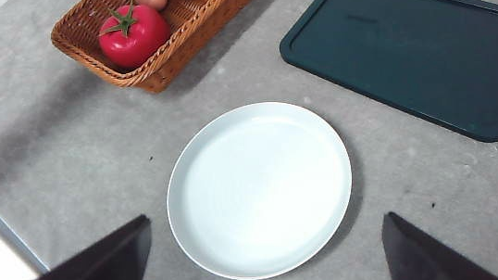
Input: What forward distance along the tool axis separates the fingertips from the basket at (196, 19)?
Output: Approx. 40.4cm
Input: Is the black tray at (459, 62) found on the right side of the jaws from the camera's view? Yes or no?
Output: Yes
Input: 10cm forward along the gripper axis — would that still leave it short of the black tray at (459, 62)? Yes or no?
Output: Yes
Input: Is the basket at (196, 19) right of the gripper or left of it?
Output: Left
